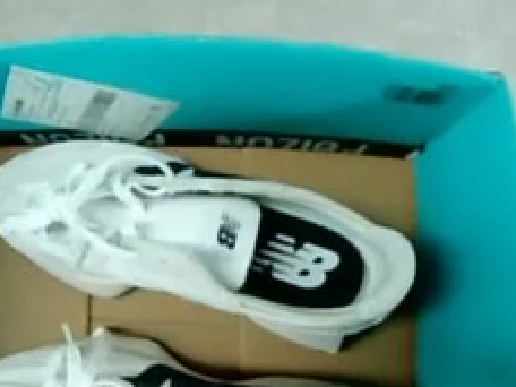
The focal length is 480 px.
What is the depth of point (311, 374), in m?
0.347
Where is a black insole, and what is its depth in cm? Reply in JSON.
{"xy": [306, 265], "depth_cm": 29.1}
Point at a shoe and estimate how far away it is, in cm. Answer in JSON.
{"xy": [114, 216], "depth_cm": 27.3}
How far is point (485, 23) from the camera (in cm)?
128.1
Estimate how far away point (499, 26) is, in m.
1.284
